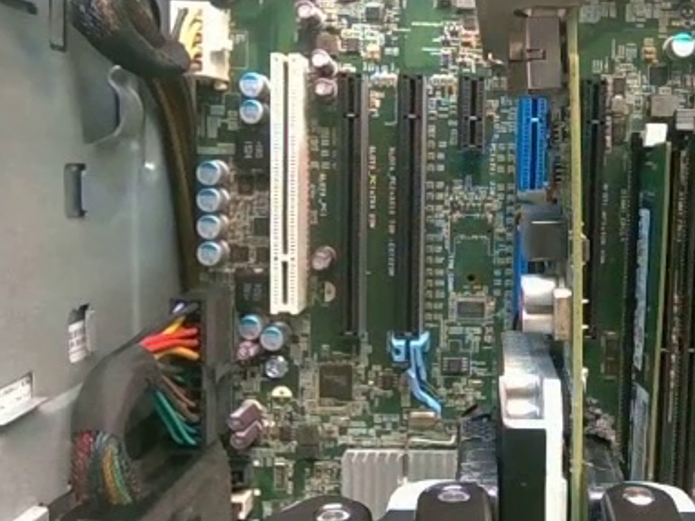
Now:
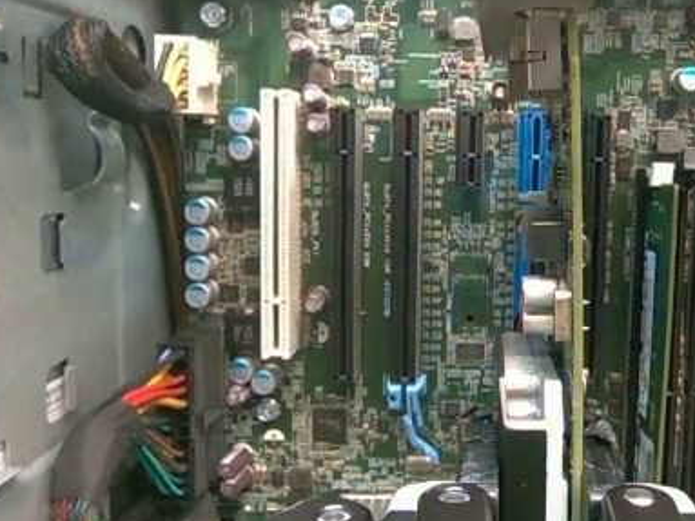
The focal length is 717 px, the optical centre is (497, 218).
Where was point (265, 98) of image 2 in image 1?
[275, 62]
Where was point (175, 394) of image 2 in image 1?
[188, 345]
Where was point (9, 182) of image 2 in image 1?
[37, 127]
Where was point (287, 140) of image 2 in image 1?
[296, 103]
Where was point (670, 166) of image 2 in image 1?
[663, 126]
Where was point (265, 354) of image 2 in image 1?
[274, 309]
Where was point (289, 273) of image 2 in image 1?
[297, 232]
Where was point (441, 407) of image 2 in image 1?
[444, 364]
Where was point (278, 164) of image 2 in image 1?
[287, 126]
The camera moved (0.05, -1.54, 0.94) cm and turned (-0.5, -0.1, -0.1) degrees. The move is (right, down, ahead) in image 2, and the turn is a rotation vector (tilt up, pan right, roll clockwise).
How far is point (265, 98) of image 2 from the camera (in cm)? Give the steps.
Same point in image 1: (275, 62)
Lens distortion: small
Corrected for the turn = (275, 62) rotated by (0.5, 0.1, 0.1) degrees = (276, 55)
Parallax in y = 55 - 98 = -43 px
Pixels from centre = 55 - 218 = -163 px
Depth = (focal length * move down - pixels from centre * move ahead) / parallax = (717 * (-1.54) - (-163) * 0.94) / (-43) = (-1104.18 - (-153.22)) / (-43) = -950.96 / (-43) = 22.1 cm
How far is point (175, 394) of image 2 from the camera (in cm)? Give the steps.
Same point in image 1: (188, 345)
Lens distortion: small
Corrected for the turn = (188, 345) rotated by (0.5, 0.1, 0.1) degrees = (190, 338)
Parallax in y = 338 - 394 = -56 px
Pixels from centre = 338 - 218 = 120 px
Depth = (focal length * move down - pixels from centre * move ahead) / parallax = (717 * (-1.54) - 120 * 0.94) / (-56) = (-1104.18 - 112.8) / (-56) = -1216.98 / (-56) = 21.7 cm
